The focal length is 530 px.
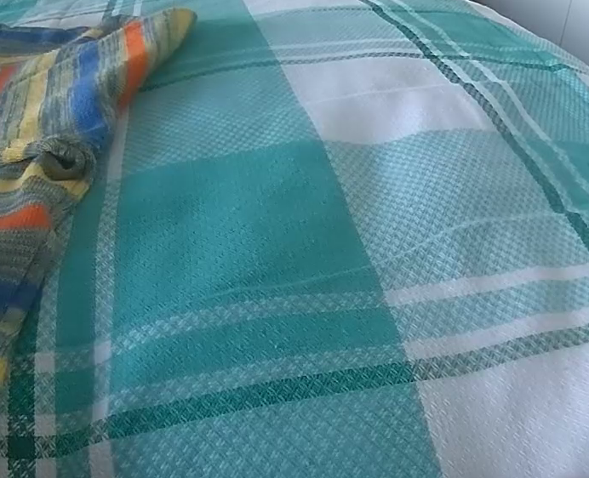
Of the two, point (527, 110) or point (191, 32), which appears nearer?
point (527, 110)

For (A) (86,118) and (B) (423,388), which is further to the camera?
(A) (86,118)

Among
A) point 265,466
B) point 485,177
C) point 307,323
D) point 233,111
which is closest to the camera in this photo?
point 265,466

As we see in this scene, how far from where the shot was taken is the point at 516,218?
0.508 ft

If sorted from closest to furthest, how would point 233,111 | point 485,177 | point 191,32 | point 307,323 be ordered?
point 307,323 → point 485,177 → point 233,111 → point 191,32

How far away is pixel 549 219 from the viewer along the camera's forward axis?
15.6 cm

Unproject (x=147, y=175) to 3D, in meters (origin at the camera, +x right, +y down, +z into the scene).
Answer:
(-0.048, -0.022, 0.169)

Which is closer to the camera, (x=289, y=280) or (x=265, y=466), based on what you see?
(x=265, y=466)

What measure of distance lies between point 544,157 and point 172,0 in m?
0.288

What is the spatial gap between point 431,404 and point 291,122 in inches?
4.91

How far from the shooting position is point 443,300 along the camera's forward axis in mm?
126

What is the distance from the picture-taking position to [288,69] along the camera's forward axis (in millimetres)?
235

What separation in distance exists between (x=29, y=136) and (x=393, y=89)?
0.495 feet

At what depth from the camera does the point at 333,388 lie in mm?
106

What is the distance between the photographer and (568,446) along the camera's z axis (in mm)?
95

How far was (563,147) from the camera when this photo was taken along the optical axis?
0.641 ft

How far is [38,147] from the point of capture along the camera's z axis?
0.168 m

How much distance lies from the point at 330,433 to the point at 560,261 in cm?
8.9

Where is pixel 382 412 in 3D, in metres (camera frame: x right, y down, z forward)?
(0.018, 0.035, 0.102)

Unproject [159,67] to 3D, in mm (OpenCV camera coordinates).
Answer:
(-64, -86, 244)

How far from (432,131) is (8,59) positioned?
0.829ft

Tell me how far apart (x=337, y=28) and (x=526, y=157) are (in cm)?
14.7

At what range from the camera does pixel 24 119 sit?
20.5cm
